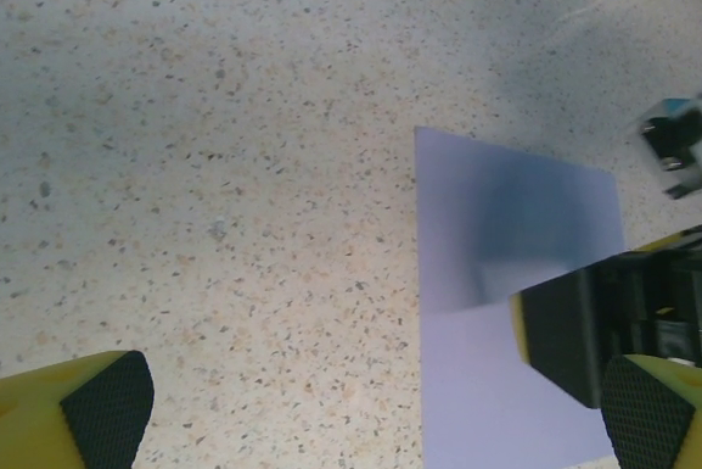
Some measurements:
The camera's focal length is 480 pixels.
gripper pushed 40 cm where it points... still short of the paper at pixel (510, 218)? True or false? false
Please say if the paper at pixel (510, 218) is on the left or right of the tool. right
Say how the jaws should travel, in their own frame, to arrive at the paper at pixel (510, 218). 8.4 cm to the right, 7.1 cm down and 19.4 cm forward
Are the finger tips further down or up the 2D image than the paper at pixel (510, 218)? down
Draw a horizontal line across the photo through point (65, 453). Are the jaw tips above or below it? above
